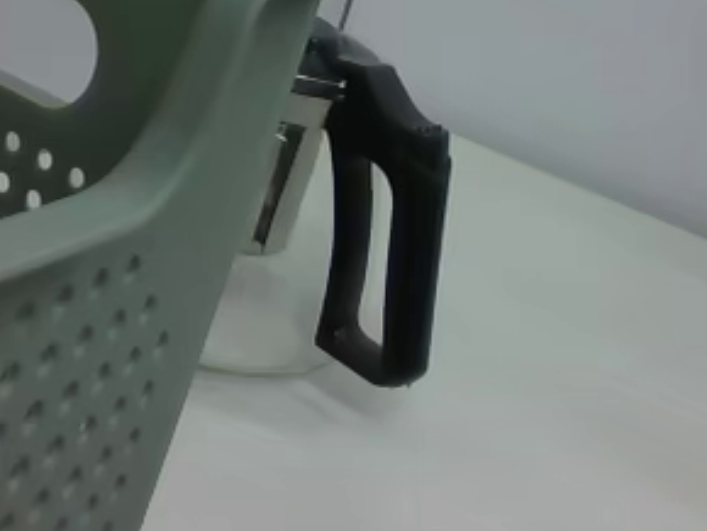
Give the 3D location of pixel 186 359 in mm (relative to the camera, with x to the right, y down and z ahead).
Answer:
(-31, 18, 279)

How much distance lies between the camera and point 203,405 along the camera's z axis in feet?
1.630

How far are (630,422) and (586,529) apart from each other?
0.098 m

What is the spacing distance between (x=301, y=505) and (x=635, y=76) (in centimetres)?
48.3

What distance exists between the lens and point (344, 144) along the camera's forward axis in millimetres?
497

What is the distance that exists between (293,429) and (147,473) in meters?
0.216

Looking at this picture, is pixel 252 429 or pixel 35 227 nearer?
pixel 35 227

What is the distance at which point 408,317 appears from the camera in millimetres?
497

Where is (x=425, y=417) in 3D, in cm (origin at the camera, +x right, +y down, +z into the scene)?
(2.6, 5.4, 54.0)

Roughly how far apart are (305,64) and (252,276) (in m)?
0.130

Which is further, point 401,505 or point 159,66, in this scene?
point 401,505

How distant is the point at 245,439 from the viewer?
1.592 feet

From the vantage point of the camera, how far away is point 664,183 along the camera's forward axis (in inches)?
34.61

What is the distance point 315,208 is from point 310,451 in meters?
0.221

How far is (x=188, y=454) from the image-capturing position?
0.467m

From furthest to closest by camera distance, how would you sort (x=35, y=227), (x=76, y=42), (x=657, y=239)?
(x=657, y=239) > (x=76, y=42) > (x=35, y=227)

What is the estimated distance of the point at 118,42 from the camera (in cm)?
31.6

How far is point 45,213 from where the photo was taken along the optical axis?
20.4 centimetres

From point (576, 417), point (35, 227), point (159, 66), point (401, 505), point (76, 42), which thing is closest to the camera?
point (35, 227)

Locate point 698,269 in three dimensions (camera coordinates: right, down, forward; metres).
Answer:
(0.182, 0.001, 0.801)

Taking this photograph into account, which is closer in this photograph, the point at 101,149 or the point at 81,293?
the point at 81,293

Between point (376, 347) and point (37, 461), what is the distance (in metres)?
0.287

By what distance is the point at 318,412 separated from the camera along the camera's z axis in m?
0.517
